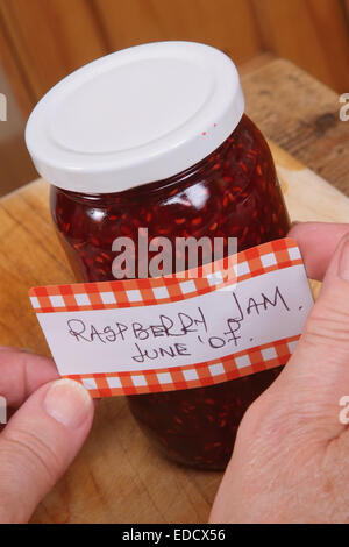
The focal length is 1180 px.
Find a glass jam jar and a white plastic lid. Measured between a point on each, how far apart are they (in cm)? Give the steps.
Glass jam jar: at (159, 196), depth: about 34.3 cm
White plastic lid: at (135, 116), depth: about 35.4 cm
Difference across the image: about 2.5 cm
Depth difference = 35.4 - 34.3 = 1.1 cm
Distance = sqrt(difference across the image^2 + depth difference^2) = sqrt(2.5^2 + 1.1^2) = 2.7 cm
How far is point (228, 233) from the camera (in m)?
0.352
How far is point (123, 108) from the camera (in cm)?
35.9
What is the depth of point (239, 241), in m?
0.356
